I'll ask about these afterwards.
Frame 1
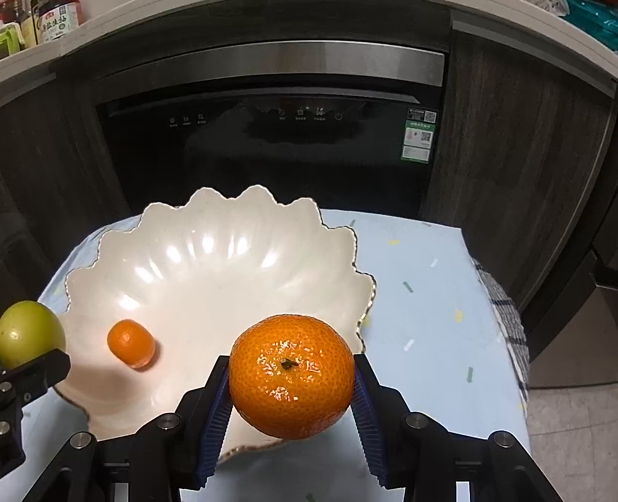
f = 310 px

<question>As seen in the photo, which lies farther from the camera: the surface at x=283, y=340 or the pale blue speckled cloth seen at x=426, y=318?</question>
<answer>the pale blue speckled cloth seen at x=426, y=318</answer>
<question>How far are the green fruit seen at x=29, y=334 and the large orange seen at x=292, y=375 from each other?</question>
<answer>approximately 138 mm</answer>
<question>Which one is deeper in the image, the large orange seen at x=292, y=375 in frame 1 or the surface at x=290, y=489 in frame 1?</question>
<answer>the surface at x=290, y=489 in frame 1</answer>
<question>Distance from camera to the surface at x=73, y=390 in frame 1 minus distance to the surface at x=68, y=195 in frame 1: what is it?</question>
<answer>approximately -288 mm</answer>
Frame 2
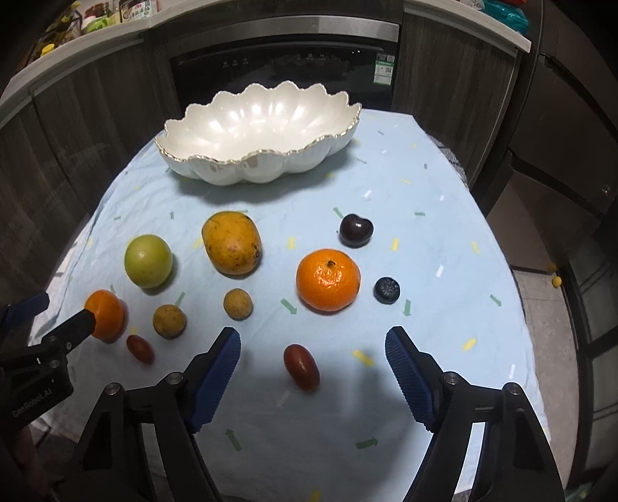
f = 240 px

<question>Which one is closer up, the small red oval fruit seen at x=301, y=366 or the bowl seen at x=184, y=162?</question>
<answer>the small red oval fruit</answer>
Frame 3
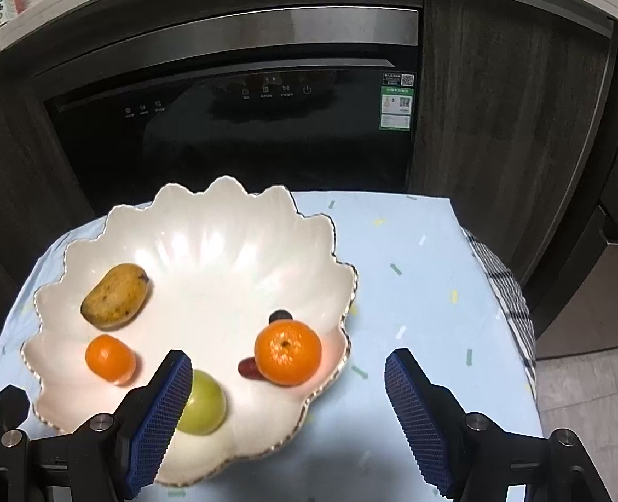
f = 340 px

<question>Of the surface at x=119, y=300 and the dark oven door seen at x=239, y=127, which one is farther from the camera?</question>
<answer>the dark oven door seen at x=239, y=127</answer>
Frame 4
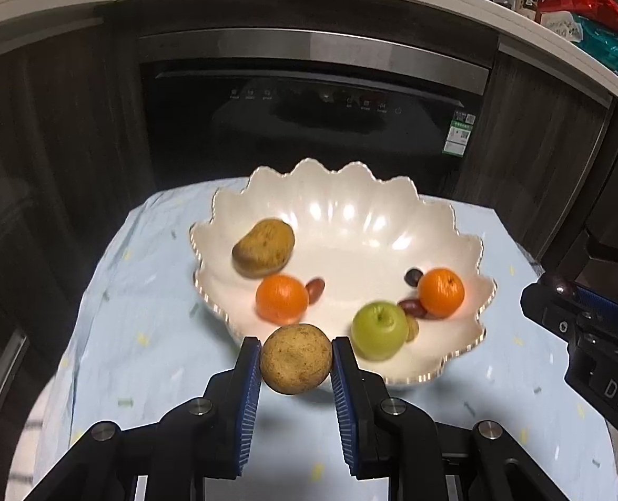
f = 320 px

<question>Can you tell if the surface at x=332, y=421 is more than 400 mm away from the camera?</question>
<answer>no</answer>
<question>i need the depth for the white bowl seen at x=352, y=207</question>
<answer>approximately 391 mm</answer>
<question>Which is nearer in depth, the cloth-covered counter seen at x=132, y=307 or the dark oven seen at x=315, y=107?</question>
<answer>the cloth-covered counter</answer>
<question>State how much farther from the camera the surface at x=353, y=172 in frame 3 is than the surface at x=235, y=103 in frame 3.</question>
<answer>approximately 75 mm</answer>
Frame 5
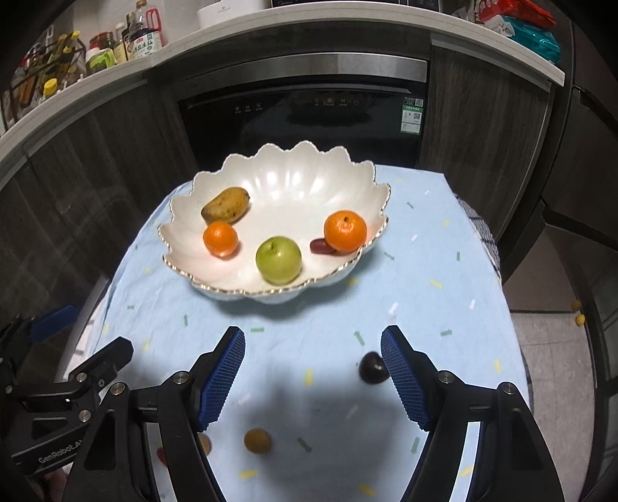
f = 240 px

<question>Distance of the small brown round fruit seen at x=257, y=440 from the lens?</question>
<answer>approximately 150 mm</answer>
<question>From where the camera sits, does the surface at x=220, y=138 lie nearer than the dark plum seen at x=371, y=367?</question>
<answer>no</answer>
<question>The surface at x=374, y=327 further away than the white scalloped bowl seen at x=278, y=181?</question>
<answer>no</answer>
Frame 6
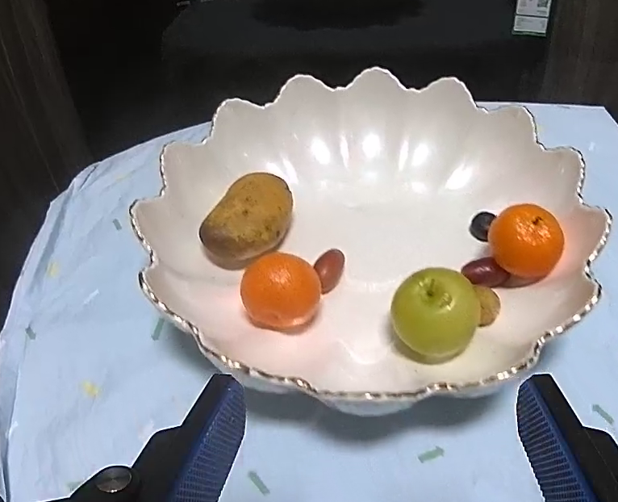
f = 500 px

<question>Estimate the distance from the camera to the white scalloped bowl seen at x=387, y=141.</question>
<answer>approximately 383 mm</answer>
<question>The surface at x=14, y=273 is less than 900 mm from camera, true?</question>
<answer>yes</answer>
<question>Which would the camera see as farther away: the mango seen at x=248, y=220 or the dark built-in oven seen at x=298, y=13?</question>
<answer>the dark built-in oven</answer>
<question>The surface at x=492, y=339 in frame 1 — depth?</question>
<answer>approximately 250 mm</answer>
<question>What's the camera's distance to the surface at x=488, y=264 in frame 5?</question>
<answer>approximately 246 mm</answer>
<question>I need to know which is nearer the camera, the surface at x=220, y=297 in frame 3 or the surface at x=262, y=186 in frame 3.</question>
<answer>the surface at x=220, y=297 in frame 3</answer>
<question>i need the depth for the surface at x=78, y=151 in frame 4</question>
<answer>approximately 383 mm</answer>
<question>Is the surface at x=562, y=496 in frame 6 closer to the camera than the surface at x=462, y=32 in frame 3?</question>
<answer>yes</answer>
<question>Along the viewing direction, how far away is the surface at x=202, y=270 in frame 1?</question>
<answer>approximately 320 mm</answer>
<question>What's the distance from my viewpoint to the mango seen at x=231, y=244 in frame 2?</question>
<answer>approximately 177 mm</answer>
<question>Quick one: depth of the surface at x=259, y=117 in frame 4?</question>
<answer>approximately 511 mm</answer>
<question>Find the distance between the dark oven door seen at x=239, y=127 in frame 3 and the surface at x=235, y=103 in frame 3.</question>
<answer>approximately 39 mm</answer>
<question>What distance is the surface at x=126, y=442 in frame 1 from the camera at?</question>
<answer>approximately 59 mm</answer>
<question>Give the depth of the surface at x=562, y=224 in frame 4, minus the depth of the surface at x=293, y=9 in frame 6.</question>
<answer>113 mm</answer>
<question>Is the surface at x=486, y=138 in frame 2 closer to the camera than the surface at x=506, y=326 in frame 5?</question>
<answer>no</answer>
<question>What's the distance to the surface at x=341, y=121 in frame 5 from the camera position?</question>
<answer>approximately 446 mm</answer>
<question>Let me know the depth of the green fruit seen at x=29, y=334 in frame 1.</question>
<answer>approximately 104 mm</answer>
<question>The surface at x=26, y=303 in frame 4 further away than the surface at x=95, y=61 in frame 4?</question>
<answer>no</answer>
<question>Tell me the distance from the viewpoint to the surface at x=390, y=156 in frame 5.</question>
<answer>approximately 490 mm</answer>
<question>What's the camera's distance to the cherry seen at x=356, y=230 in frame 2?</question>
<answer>approximately 202 mm</answer>
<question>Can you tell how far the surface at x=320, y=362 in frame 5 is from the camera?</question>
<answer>approximately 206 mm</answer>
